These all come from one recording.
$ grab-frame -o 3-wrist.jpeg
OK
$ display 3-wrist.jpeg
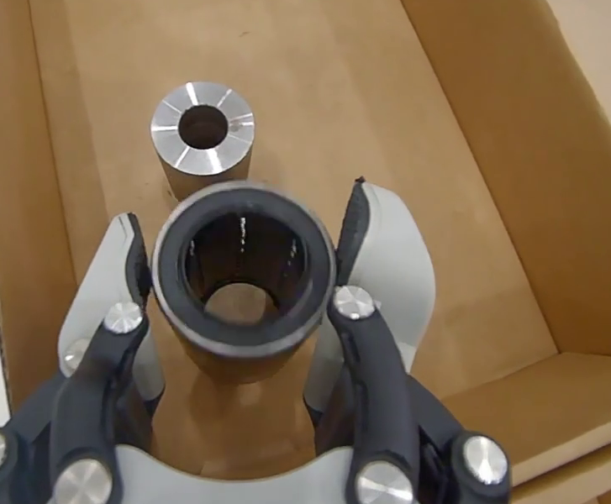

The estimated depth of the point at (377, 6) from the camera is 21.4 centimetres.
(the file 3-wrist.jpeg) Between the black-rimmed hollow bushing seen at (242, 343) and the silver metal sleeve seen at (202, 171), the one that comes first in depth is the black-rimmed hollow bushing.
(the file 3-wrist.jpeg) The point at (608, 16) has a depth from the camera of 18.3 centimetres.
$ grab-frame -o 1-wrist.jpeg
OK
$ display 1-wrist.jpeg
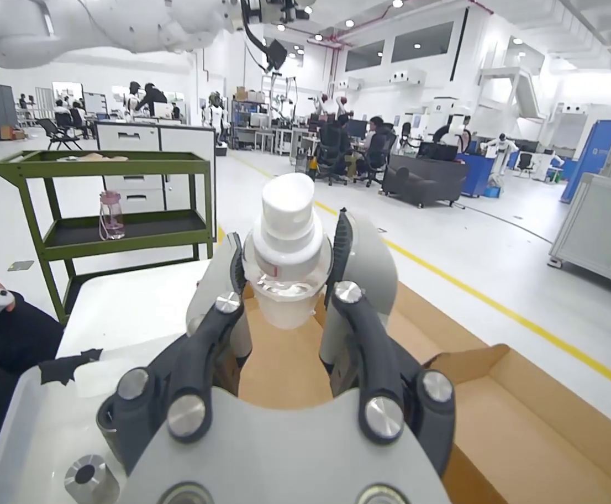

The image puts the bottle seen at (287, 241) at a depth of 9.3 centimetres.
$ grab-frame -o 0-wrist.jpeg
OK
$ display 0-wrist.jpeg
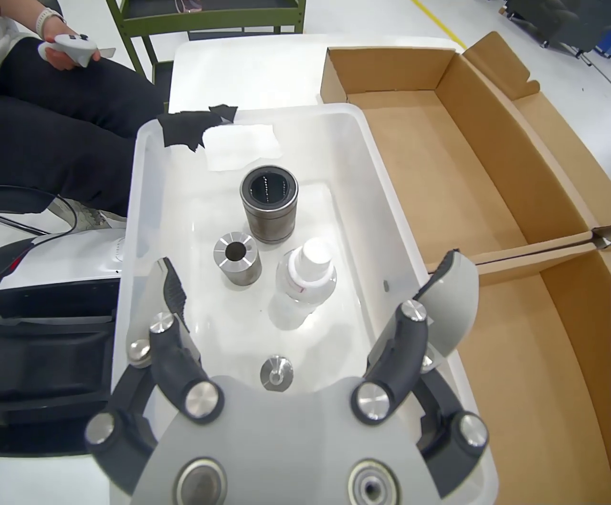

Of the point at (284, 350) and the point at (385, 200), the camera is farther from the point at (284, 350).
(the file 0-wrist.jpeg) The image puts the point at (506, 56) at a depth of 32.6 centimetres.
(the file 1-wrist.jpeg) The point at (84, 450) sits 29.4 centimetres from the camera.
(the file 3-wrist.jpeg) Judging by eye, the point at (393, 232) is 10.6 centimetres from the camera.
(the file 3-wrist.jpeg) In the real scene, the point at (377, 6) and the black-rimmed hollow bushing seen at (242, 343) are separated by 20.3 centimetres, point to point.
